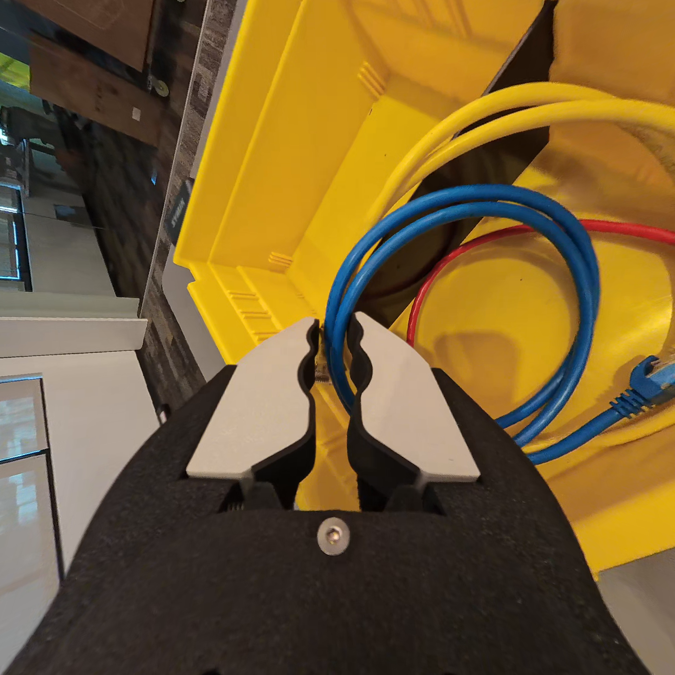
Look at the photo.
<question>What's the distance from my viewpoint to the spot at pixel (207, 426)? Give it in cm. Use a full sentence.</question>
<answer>The distance from the camera to the spot at pixel (207, 426) is 7.3 centimetres.</answer>
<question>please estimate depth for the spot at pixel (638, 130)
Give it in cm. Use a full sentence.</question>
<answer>The spot at pixel (638, 130) lies at roughly 10.2 centimetres from the camera.</answer>
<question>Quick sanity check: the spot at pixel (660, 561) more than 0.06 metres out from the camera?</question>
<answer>yes</answer>
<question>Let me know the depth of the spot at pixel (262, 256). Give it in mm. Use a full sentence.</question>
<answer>In camera coordinates, the spot at pixel (262, 256) has a depth of 267 millimetres.</answer>
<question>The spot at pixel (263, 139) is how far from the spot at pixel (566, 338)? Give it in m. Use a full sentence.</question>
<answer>As the crow flies, the spot at pixel (566, 338) to the spot at pixel (263, 139) is 0.227 metres.</answer>
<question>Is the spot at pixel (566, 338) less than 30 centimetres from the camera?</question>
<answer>yes</answer>
